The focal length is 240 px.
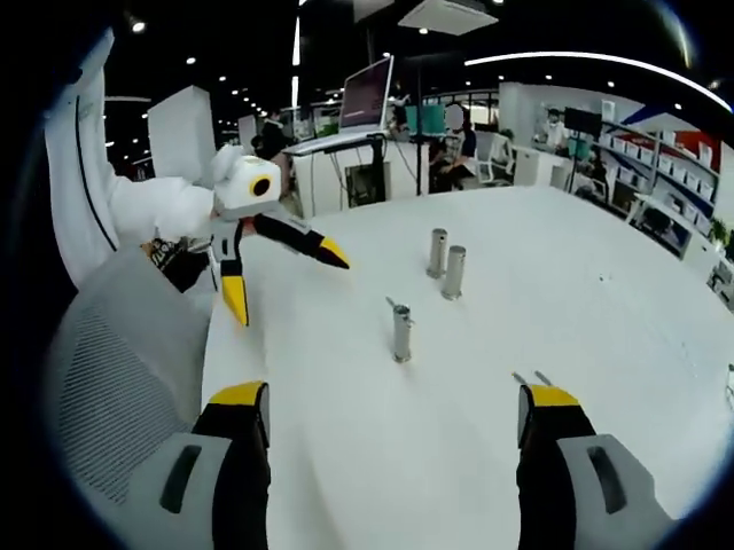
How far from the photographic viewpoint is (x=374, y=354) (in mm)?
232

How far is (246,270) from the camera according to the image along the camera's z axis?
1.239 ft

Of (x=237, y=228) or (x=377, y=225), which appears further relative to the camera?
(x=377, y=225)

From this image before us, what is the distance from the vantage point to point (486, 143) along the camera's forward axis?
2.33m

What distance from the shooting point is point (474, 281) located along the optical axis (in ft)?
1.04

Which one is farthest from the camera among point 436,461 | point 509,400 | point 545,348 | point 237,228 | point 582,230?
point 582,230

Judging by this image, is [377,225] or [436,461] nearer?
[436,461]

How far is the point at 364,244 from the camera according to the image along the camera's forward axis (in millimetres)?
418

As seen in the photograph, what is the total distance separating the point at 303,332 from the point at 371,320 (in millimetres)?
78

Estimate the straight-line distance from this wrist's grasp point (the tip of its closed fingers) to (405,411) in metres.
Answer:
0.07

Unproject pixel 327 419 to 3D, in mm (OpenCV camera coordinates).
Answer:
(-44, 115, 176)

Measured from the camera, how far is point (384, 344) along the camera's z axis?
0.795 ft

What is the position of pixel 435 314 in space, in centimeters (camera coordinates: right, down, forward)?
(6.2, 3.8, 27.2)

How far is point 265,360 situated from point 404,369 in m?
0.14

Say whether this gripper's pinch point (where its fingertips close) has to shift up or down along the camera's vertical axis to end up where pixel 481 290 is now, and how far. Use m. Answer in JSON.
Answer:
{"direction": "up", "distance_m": 0.050}

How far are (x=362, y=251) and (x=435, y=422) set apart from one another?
0.957 ft

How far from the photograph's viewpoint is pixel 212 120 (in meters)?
3.24

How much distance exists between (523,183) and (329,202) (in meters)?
2.54

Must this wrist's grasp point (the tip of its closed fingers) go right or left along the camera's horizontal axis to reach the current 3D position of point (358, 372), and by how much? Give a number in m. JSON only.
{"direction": "left", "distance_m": 0.025}

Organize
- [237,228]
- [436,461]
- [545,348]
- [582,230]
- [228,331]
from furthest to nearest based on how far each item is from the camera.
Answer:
[582,230] > [228,331] > [237,228] > [545,348] > [436,461]

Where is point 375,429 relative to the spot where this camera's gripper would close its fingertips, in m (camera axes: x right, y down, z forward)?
(-0.008, 0.056, 0.044)

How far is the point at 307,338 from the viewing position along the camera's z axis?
25.3 cm

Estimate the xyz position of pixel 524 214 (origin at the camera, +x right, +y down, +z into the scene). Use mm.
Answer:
(359, -167, 519)

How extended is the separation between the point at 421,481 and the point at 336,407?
0.10 m

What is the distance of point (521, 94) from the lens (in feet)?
11.31

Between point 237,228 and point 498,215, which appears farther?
point 498,215

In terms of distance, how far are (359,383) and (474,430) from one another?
10.8cm
